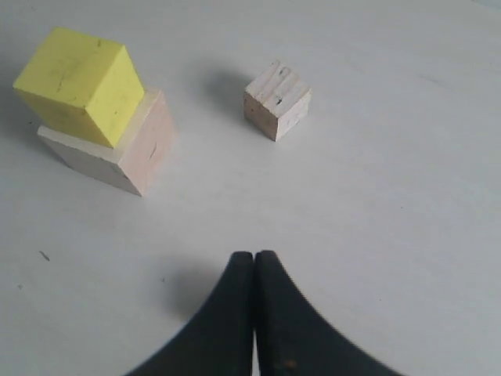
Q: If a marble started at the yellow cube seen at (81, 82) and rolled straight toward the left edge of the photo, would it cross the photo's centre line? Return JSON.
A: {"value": "no"}
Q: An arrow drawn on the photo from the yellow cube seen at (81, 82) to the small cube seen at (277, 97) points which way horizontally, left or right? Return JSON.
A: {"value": "right"}
